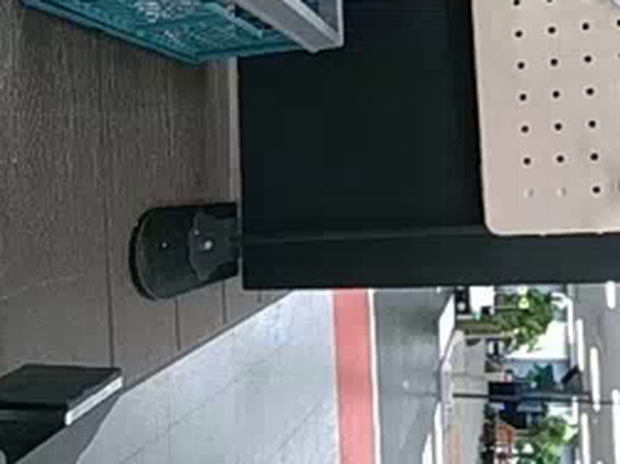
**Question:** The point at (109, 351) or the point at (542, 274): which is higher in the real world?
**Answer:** The point at (542, 274).

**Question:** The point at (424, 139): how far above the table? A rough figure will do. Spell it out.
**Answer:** Twenty centimetres.

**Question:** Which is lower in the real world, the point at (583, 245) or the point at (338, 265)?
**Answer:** The point at (338, 265).

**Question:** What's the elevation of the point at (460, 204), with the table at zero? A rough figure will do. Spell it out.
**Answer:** Twenty-three centimetres.

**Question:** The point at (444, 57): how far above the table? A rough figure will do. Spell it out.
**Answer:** Twenty-three centimetres.

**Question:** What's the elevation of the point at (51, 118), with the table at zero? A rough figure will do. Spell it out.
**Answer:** Zero centimetres.

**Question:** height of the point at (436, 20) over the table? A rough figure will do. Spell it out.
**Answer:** Twenty-two centimetres.

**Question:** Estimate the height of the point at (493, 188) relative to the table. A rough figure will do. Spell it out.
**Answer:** Twenty-seven centimetres.

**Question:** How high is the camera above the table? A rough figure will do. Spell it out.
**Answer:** Twenty-eight centimetres.

